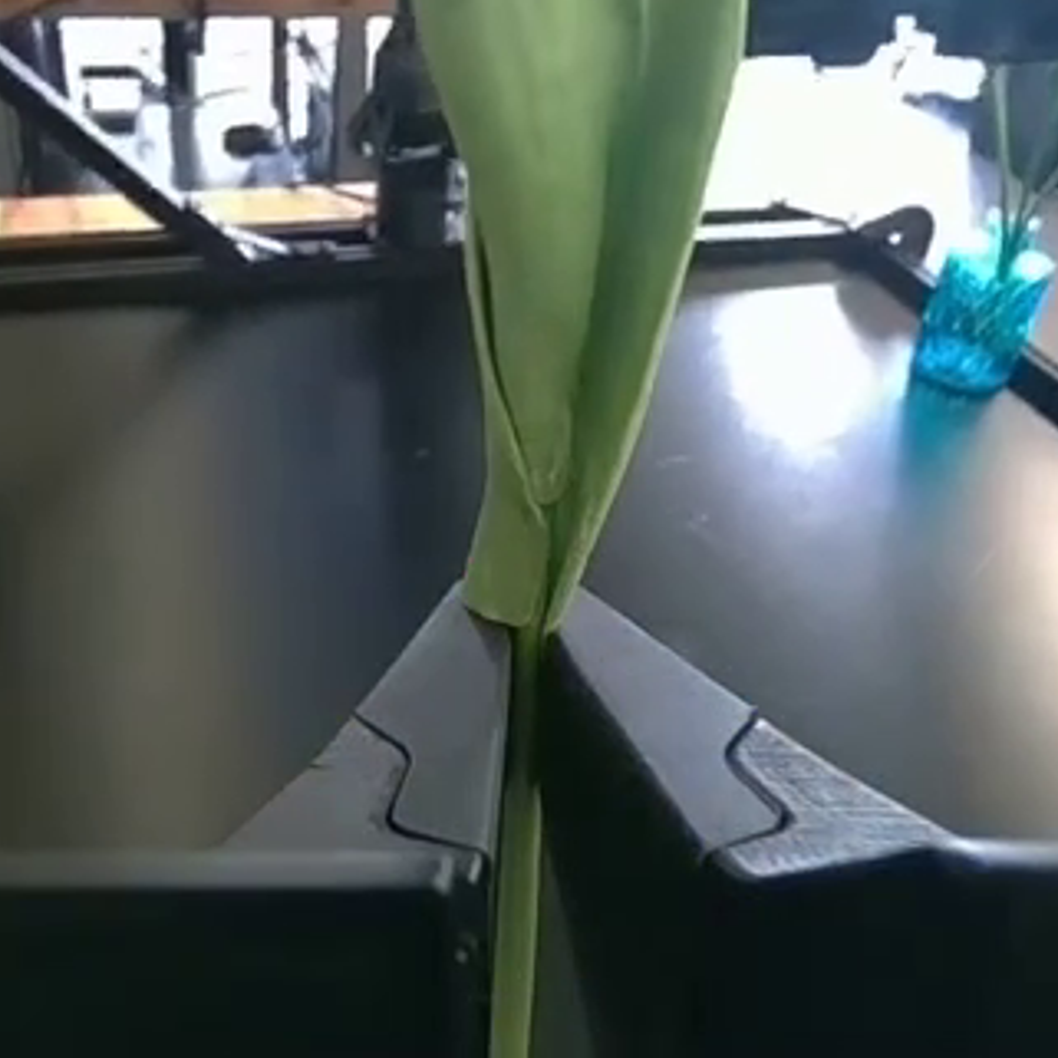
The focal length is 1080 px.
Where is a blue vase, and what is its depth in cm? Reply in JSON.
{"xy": [980, 311], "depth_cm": 68.0}
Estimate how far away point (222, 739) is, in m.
0.433
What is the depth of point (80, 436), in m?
0.599
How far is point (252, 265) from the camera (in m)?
0.742
